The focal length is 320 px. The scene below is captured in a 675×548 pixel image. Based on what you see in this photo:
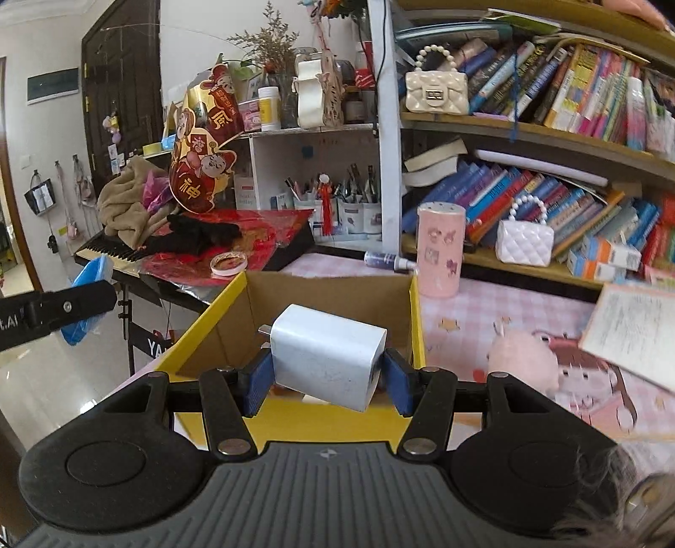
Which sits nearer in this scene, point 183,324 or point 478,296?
point 478,296

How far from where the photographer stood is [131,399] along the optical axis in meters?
0.068

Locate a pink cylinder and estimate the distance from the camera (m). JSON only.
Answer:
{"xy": [439, 249], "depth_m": 0.521}

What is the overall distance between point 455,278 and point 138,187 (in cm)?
107.4

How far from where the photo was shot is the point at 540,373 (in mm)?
293

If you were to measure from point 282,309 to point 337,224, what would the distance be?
1.613 feet

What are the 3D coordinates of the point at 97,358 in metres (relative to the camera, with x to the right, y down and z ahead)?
(-1.433, 0.503, 1.443)

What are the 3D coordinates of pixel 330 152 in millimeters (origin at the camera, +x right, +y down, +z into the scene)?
(-21, -391, 965)

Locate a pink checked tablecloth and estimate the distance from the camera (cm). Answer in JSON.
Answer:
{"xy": [460, 312], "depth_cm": 51.6}

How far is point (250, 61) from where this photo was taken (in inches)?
33.87

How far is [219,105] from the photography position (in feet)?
2.480

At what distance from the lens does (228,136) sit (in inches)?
30.76

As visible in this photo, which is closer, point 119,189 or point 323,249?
point 323,249

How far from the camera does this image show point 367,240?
2.745 ft

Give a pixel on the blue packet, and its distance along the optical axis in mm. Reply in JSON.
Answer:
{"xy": [90, 270], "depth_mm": 143}

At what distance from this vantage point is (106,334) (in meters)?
1.670

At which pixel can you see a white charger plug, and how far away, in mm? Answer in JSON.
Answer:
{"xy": [327, 359], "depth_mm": 125}

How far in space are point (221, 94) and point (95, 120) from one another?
5.603 ft

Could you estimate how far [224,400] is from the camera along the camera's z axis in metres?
0.075

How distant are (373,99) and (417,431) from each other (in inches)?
29.78

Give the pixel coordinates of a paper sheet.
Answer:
(633,329)

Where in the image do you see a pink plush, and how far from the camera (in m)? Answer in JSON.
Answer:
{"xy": [521, 365], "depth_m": 0.296}

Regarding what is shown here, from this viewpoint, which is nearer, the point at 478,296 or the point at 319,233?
the point at 478,296
